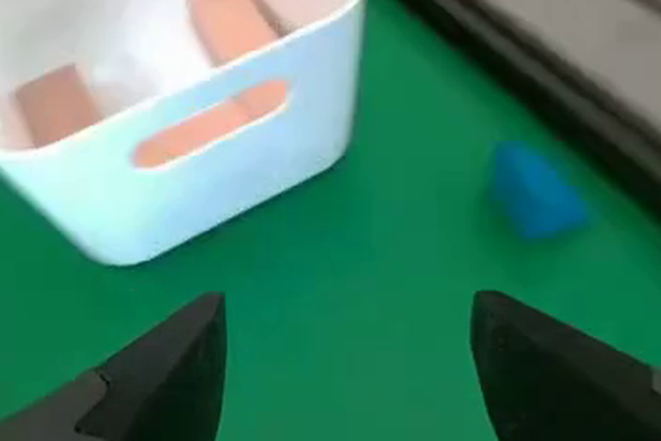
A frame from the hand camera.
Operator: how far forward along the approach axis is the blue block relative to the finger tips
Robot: ~11.1 cm
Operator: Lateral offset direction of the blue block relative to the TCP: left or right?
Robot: right
